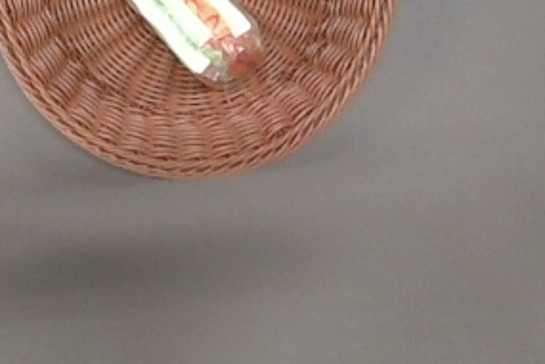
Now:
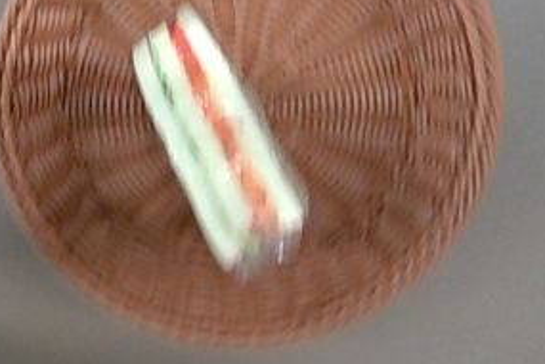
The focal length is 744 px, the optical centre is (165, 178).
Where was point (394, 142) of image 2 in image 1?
out of view
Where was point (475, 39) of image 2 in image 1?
out of view
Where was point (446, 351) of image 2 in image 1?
[411, 158]
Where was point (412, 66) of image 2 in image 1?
out of view
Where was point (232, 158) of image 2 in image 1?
out of view
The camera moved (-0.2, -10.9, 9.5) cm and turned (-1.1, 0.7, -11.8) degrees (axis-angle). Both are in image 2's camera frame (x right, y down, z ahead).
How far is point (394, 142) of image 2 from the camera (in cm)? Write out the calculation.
Same point in image 1: out of view, so can't triangulate
Estimated depth ≈ 46.7 cm
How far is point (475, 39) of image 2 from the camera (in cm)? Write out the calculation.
Same point in image 1: out of view, so can't triangulate
Estimated depth ≈ 40.1 cm
